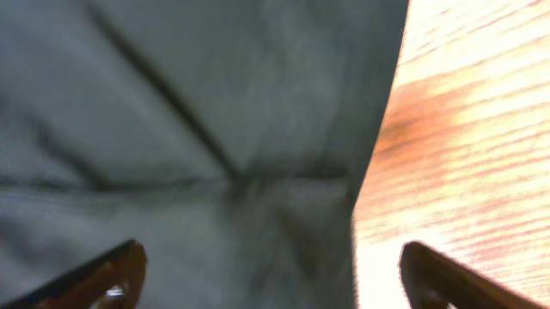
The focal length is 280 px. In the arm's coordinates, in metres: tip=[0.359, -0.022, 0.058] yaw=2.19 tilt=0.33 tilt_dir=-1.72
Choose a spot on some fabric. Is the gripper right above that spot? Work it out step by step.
Fabric: pixel (192, 108)
Where the gripper would land: (301, 191)
Offset right in the picture ≈ -0.067 m
Offset up in the picture ≈ 0.047 m
Picture right, in the arm's axes = (cos(yaw), sin(yaw)) = (cos(2.19), sin(2.19)) = (-0.580, 0.814)
Picture up, in the arm's axes = (-sin(yaw), cos(yaw)) = (-0.814, -0.580)
Move = offset right · picture right + offset up · picture up = -0.067 · (-0.580, 0.814) + 0.047 · (-0.814, -0.580) = (0.001, -0.082) m
New position = tip + move = (0.359, -0.022) + (0.001, -0.082) = (0.360, -0.104) m
Length of the move = √(0.001² + (-0.082)²) = 0.082 m
Lined up (within 0.02 m)? 0.082 ≥ 0.02, so no
